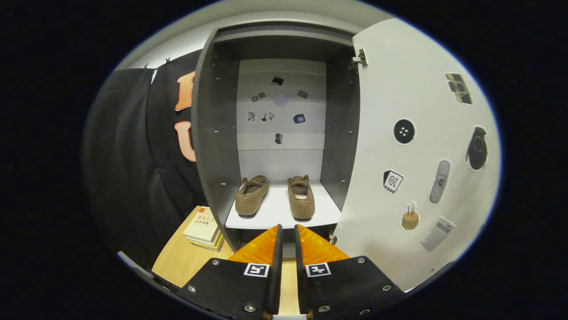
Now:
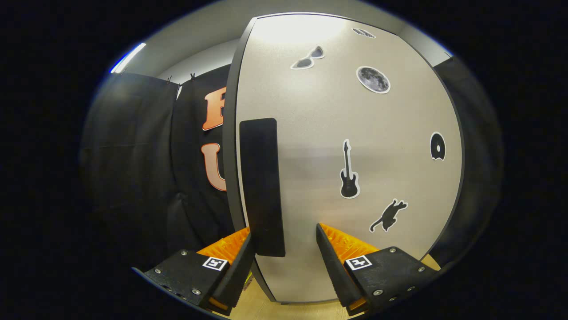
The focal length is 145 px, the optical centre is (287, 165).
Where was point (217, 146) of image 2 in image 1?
[188, 123]
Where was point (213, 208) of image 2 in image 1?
[187, 180]
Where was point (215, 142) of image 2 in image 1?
[186, 120]
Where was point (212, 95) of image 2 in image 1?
[184, 78]
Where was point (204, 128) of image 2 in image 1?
[176, 108]
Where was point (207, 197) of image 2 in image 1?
[181, 168]
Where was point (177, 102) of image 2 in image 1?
[152, 86]
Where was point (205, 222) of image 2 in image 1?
[181, 193]
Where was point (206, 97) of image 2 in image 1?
[178, 80]
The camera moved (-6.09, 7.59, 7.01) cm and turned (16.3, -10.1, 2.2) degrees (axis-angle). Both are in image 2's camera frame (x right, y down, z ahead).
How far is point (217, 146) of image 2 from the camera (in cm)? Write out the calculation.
In image 1: (188, 123)
Lens distortion: too large to triangulate
Depth by eye ~ 74.4 cm
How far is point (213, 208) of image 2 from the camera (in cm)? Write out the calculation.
In image 1: (187, 180)
Lens distortion: too large to triangulate
Depth by eye ~ 79.2 cm
